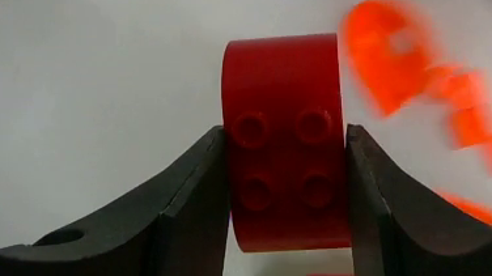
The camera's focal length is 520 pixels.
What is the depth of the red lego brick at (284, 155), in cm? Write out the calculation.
True size ≈ 5.5 cm
Opposite edges: (276, 39), (292, 249)
Size in pixels = sqrt((292 - 276)^2 + (249 - 39)^2) = 211 px
Distance from the camera = focal length * true size / size in pixels = 520 * 5.5 / 211 = 13.6 cm
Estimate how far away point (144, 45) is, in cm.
27.6
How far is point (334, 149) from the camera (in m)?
0.129
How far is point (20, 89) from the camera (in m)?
0.285
